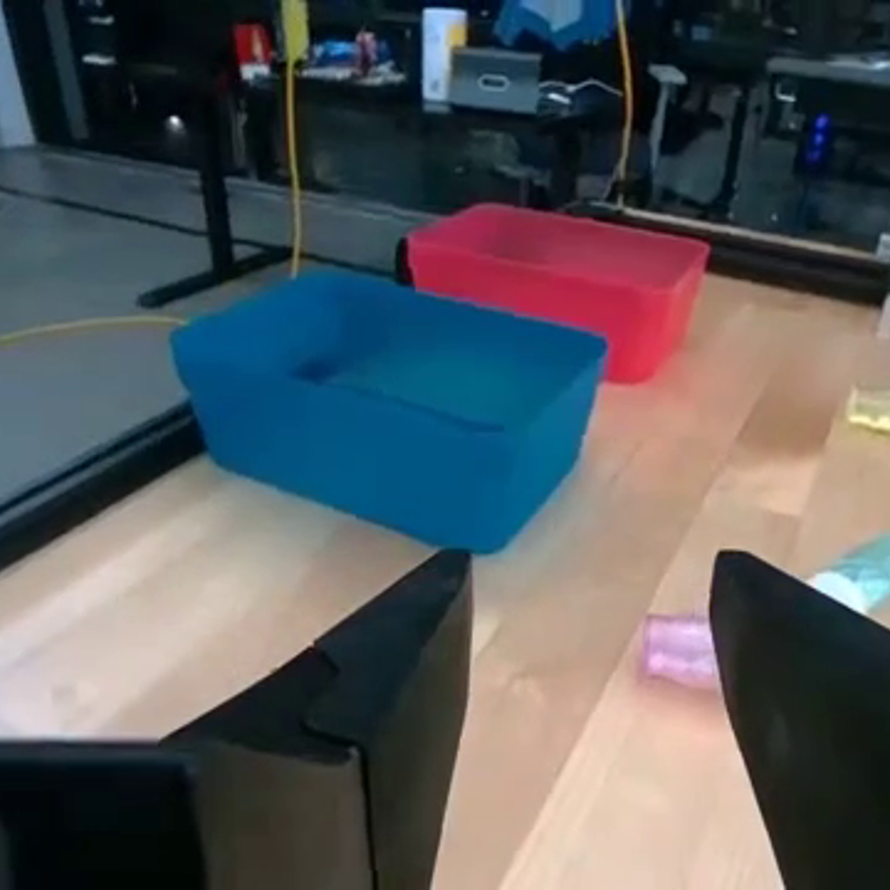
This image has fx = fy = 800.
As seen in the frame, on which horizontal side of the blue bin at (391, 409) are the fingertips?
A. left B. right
B
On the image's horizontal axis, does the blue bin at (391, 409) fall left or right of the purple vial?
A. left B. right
A
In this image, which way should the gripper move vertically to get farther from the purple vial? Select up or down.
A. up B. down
A
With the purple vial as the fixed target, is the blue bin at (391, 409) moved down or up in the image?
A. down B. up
A
